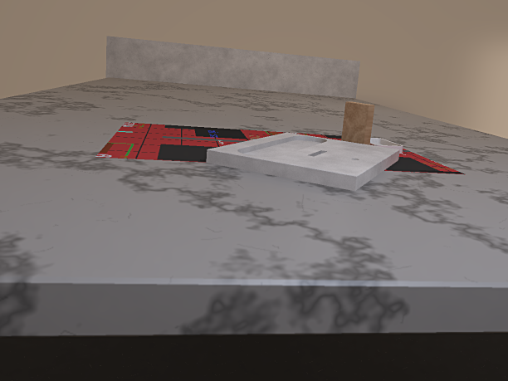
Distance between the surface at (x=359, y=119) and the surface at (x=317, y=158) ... 0.159m
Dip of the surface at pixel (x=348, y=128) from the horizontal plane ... 90 deg
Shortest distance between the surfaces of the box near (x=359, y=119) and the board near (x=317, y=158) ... 0.004m
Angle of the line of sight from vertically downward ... 75 deg
